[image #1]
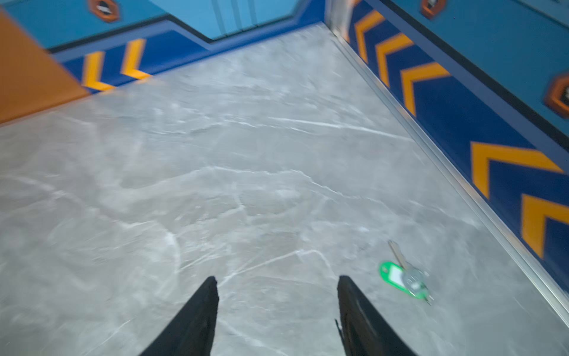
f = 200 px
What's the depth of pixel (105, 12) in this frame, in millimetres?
Estimated at 352 mm.
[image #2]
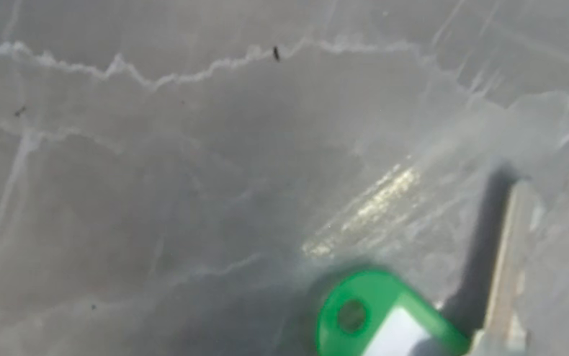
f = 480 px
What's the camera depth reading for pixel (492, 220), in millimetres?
That's 97 mm.
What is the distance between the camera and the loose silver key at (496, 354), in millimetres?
Depth: 101 mm.
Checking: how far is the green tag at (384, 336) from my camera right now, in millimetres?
Close to 97 mm.
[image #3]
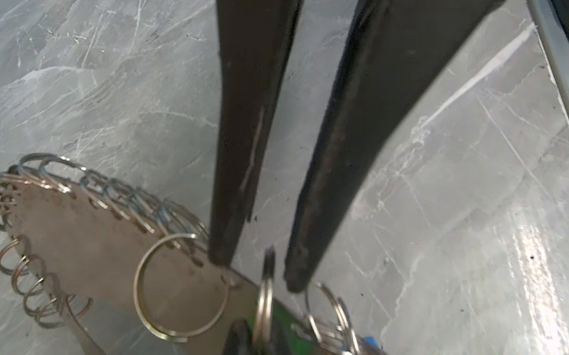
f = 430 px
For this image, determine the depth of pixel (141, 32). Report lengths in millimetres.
335 mm from the camera.
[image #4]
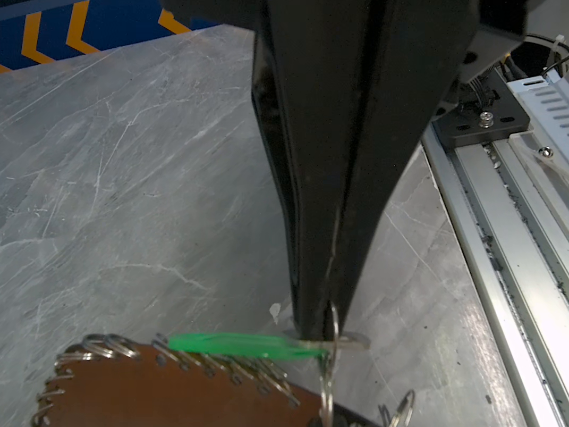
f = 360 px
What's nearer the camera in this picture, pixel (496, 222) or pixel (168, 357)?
Pixel (168, 357), by the look of it.
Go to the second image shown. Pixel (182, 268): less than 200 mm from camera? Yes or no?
Yes
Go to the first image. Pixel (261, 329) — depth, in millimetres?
Maybe 213 mm.
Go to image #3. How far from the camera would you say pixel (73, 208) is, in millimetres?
Maybe 133 mm.
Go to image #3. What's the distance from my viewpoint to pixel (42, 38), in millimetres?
It's roughly 352 mm from the lens.
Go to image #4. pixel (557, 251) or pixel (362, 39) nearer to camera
It's pixel (362, 39).
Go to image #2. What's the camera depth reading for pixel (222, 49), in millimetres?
The camera is 89 mm from pixel (222, 49).
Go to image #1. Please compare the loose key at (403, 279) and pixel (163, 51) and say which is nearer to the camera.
The loose key at (403, 279) is nearer the lens.
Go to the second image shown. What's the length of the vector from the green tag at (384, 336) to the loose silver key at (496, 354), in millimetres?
About 24 mm apart.
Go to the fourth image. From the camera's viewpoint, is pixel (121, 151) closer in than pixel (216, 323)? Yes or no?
No
